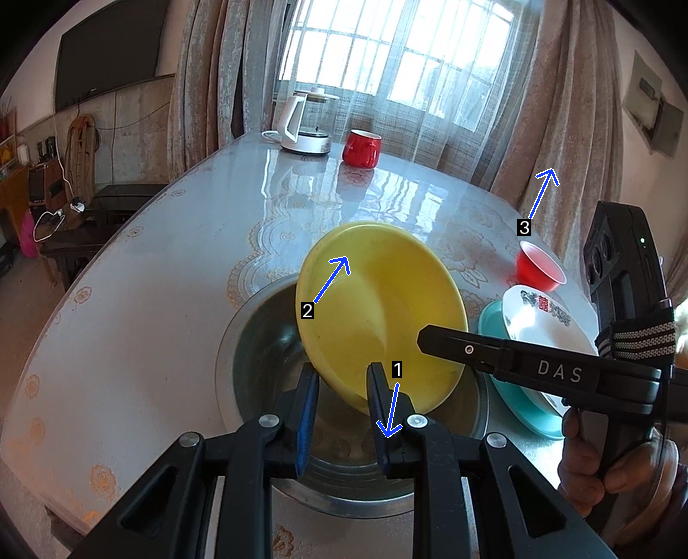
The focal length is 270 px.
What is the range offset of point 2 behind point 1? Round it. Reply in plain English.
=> The depth of point 2 exceeds that of point 1 by 4 inches.
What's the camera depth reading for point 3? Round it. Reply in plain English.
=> The distance from the camera to point 3 is 28 inches.
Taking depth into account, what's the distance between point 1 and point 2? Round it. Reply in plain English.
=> A straight line from point 1 to point 2 would be 4 inches long.
